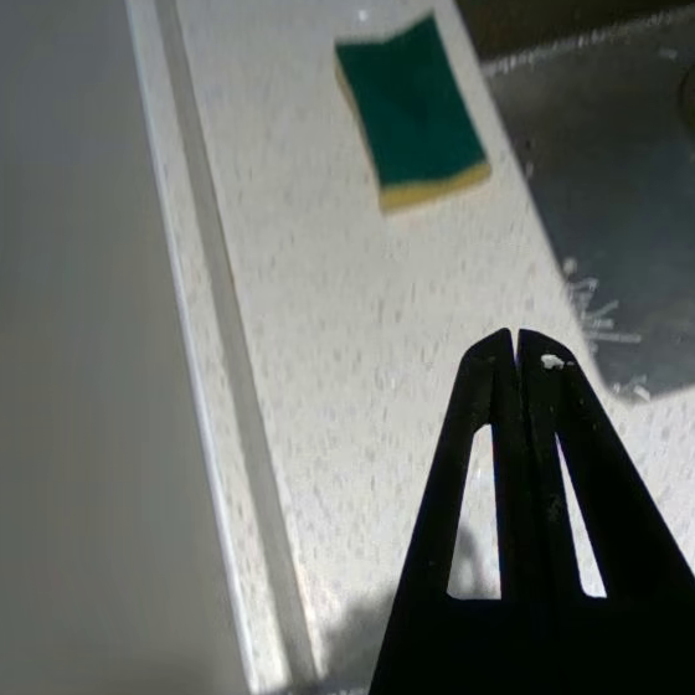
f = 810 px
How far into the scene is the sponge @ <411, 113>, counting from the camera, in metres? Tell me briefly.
Looking through the camera, the sponge @ <411, 113> is about 0.414 metres away.
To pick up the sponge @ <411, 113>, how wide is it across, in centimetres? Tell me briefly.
For the sponge @ <411, 113>, the width is 5.4 centimetres.
